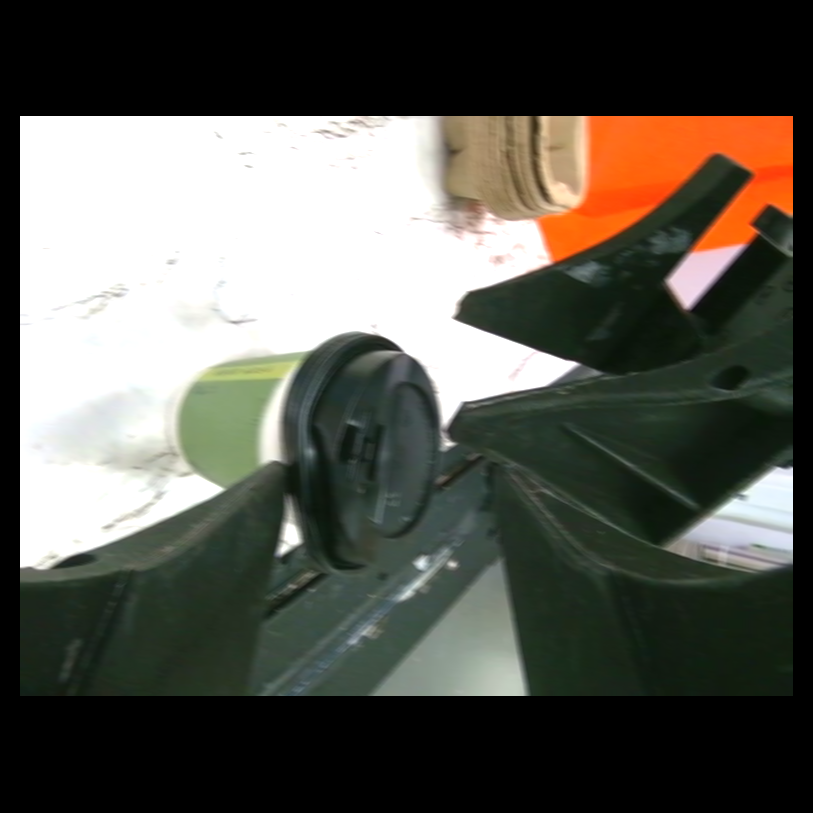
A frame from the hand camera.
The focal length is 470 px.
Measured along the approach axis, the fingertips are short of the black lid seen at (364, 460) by 0.8 cm.
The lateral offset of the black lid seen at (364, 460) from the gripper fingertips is 0.9 cm to the left.
